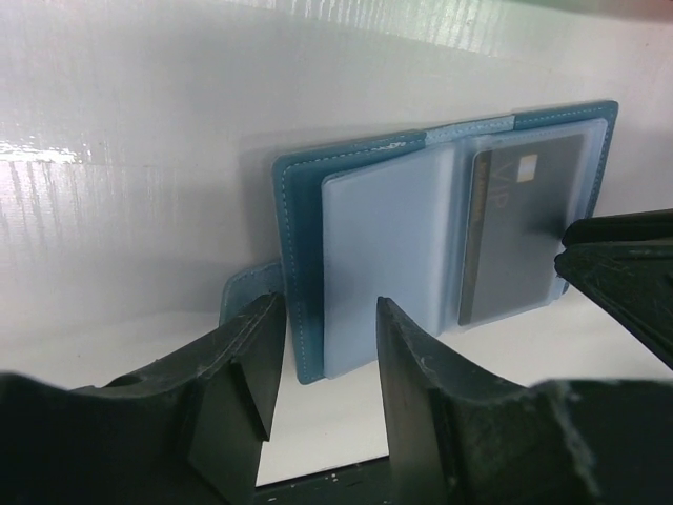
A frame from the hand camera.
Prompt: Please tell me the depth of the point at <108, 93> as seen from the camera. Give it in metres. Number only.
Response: 0.114

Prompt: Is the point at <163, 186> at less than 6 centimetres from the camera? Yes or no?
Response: no

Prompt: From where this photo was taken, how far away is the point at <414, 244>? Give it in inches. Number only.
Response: 6.4

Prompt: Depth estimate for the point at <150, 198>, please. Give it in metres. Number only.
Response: 0.131

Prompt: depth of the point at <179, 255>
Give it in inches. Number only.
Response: 5.6

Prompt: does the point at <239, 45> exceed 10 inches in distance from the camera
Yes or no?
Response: no

